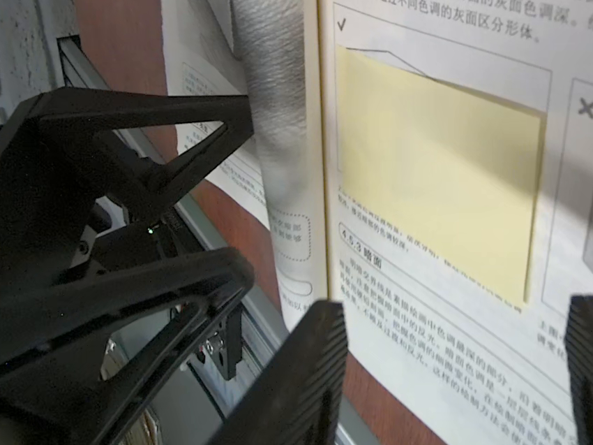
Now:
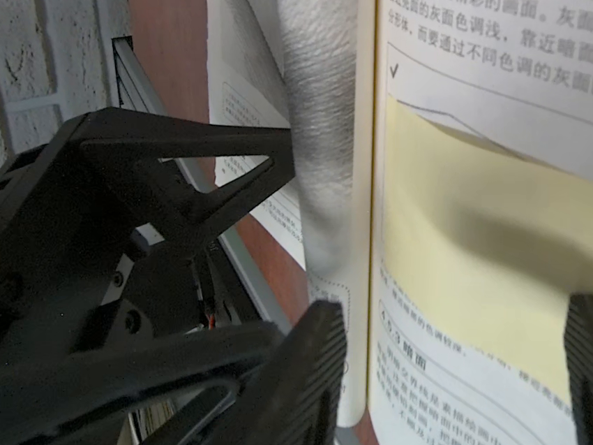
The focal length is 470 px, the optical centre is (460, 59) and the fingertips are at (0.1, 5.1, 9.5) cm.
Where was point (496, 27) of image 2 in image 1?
out of view
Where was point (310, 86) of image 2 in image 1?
[265, 45]
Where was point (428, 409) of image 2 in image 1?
[384, 302]
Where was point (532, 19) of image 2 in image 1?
out of view
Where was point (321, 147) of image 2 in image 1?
[277, 96]
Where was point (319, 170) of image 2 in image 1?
[276, 117]
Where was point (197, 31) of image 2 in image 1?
[151, 19]
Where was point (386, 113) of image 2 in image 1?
[335, 59]
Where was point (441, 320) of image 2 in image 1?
[393, 220]
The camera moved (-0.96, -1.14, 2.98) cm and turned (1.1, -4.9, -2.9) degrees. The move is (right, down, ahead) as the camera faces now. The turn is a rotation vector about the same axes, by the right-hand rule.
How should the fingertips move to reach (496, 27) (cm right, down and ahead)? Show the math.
In image 1: out of view, so can't triangulate
Estimated depth ≈ 10.0 cm
Right of the camera = (x - centre x) * depth / focal length = (496 - 460) * 10.0 / 470 = 0.8 cm
Down from the camera = (y - centre y) * depth / focal length = (27 - 59) * 10.0 / 470 = -0.7 cm
From the fingertips = (right, down, depth) - fingertips = (0.8, -0.7, 10.0) - (0.1, 5.1, 9.5) = (0.7, -5.8, 0.5) cm
Would closing now pinch that exact spot? no
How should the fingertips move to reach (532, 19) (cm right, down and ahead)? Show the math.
In image 1: out of view, so can't triangulate
Estimated depth ≈ 9.4 cm
Right of the camera = (x - centre x) * depth / focal length = (532 - 460) * 9.4 / 470 = 1.4 cm
Down from the camera = (y - centre y) * depth / focal length = (19 - 59) * 9.4 / 470 = -0.8 cm
From the fingertips = (right, down, depth) - fingertips = (1.4, -0.8, 9.4) - (0.1, 5.1, 9.5) = (1.3, -5.9, -0.1) cm
Would closing now pinch that exact spot? no
